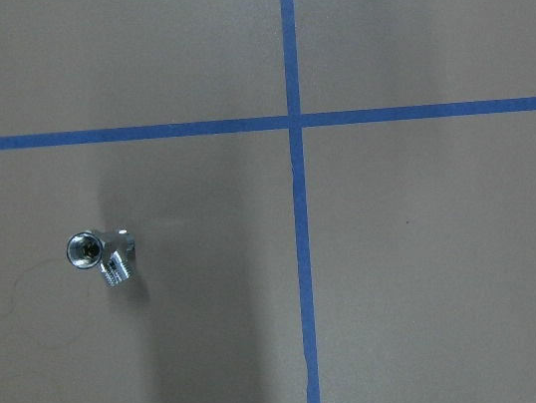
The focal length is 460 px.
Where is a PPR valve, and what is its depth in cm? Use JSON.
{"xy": [92, 248], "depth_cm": 31.6}
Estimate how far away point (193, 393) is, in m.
0.360
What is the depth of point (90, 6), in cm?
35.7
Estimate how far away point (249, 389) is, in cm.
36.0
